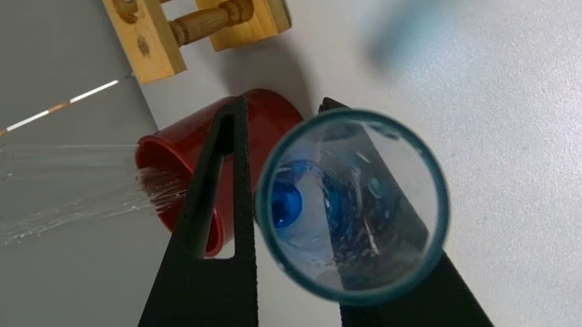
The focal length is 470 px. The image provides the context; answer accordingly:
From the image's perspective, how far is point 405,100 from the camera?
0.817 feet

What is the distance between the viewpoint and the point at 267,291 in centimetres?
46.2

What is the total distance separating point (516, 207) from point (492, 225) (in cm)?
1.8

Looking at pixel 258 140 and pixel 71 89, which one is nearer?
pixel 258 140

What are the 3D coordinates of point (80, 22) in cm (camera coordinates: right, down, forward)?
(-18.9, -12.6, 39.9)

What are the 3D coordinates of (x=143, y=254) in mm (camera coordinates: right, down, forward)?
(-144, 89, 454)

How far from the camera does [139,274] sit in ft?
1.482

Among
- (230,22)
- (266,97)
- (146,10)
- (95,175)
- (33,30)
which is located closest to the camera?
(146,10)

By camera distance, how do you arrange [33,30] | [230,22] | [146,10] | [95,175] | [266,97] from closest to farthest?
[146,10] → [230,22] → [266,97] → [33,30] → [95,175]

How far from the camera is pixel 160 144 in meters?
0.281

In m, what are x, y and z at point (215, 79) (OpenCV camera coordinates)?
(-0.058, -0.064, 0.349)

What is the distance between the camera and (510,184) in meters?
0.236

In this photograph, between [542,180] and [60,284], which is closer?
[542,180]

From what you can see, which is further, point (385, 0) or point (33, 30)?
point (33, 30)

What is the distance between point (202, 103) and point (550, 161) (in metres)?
0.249

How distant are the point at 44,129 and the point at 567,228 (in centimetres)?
37.5

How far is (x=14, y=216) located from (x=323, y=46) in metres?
0.289

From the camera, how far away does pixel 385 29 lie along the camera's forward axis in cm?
23.5

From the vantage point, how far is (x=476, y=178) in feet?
0.806

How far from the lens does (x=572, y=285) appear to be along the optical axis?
0.794 feet

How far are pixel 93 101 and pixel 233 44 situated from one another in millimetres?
187

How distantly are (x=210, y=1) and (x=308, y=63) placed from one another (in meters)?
0.075

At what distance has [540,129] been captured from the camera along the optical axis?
0.696ft
